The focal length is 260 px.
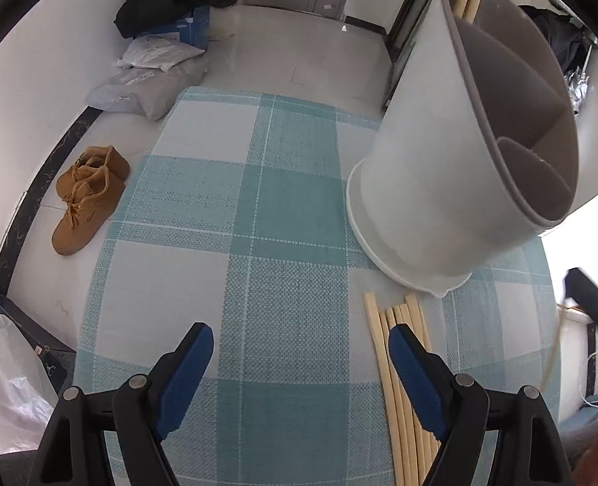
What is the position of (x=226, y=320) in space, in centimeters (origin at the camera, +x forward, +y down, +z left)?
(13.2, 4.1, 3.9)

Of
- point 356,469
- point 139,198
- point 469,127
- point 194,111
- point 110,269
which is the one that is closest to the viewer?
point 469,127

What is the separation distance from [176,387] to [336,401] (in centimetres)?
9.2

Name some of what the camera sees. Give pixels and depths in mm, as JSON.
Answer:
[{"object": "holder", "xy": [449, 176], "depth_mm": 86}]

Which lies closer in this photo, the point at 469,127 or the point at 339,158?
the point at 469,127

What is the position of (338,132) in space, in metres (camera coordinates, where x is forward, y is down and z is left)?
(0.219, -0.100, -0.035)

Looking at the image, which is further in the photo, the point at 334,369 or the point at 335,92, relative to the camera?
the point at 335,92

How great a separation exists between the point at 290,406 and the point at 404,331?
7.2cm

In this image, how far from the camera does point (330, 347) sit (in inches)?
5.40

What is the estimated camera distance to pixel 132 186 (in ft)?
0.50

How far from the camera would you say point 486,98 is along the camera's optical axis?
90mm

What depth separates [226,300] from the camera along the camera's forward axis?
137 mm

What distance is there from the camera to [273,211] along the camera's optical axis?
16.8 centimetres

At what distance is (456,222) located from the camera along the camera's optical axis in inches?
3.87

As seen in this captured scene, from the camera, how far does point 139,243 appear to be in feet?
0.45

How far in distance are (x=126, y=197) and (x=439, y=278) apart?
21.2 centimetres

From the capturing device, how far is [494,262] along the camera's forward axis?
19.4 cm

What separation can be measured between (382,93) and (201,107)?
117.8cm
